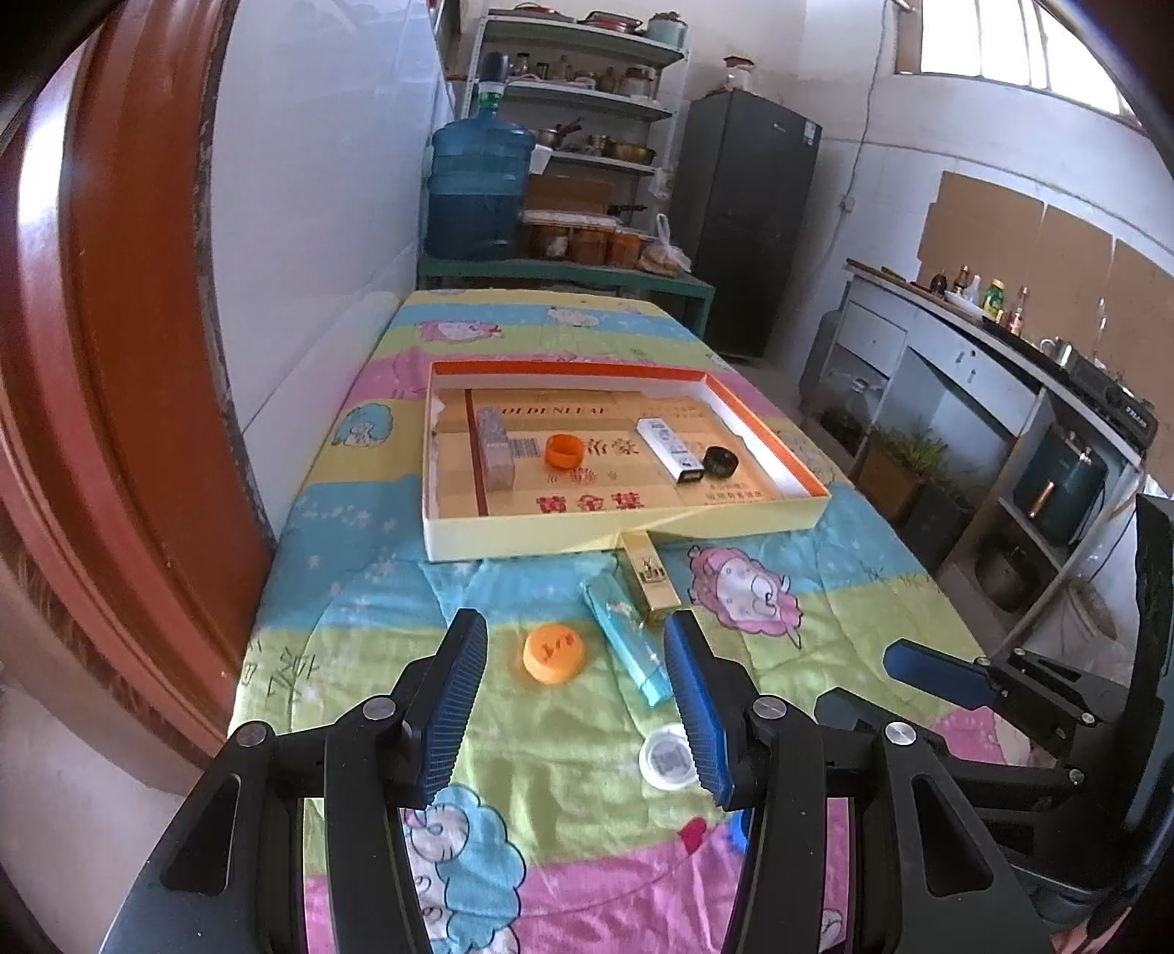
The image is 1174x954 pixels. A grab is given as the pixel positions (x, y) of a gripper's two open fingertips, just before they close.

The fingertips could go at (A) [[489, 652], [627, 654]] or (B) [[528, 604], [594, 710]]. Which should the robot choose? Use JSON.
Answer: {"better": "B", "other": "blocked"}

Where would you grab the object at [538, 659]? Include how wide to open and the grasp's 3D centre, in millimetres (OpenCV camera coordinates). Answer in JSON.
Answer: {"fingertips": [[503, 645], [605, 665]], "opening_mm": 52, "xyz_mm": [-12, 77, 218]}

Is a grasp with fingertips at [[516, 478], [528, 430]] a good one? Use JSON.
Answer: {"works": false, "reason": "misses"}

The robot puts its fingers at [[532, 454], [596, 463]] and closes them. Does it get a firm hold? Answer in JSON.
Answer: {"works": true}

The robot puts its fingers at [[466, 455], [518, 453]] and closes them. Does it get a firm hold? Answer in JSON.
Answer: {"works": true}

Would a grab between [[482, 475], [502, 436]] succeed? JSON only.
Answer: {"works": false, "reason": "too_narrow"}

